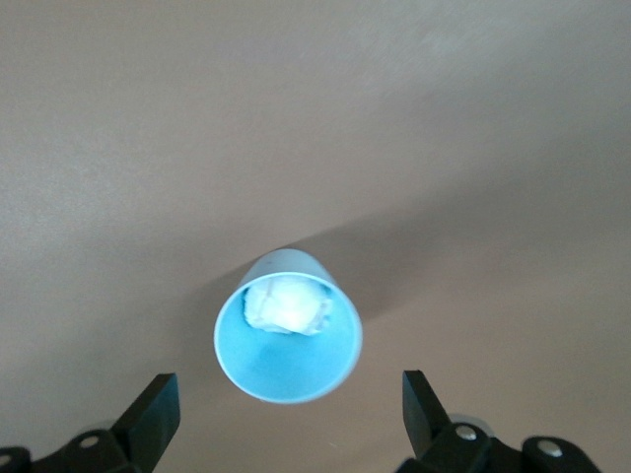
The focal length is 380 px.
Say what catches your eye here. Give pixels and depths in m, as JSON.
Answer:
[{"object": "lump-filled cup", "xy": [288, 341], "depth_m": 0.249}]

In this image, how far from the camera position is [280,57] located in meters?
0.24

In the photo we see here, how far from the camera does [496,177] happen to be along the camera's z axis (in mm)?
271

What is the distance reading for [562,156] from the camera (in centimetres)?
27.0

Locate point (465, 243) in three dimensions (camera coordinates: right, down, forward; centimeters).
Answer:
(10.9, 0.4, 28.1)

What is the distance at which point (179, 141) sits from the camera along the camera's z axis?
0.814 ft

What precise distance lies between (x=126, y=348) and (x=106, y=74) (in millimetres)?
189

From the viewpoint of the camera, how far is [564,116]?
264 millimetres

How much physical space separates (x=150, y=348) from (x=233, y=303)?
3.95 inches

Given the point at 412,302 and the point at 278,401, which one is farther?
the point at 412,302

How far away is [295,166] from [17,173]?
0.18m

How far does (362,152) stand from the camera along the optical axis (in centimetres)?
26.0

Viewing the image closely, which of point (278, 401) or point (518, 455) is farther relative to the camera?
point (278, 401)

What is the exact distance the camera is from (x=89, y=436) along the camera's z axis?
0.340ft

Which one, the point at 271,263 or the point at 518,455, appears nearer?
the point at 518,455

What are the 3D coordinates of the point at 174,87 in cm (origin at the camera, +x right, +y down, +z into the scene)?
(-9.1, -9.6, 24.0)

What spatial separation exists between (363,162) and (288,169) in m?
0.05

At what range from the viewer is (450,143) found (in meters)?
0.26
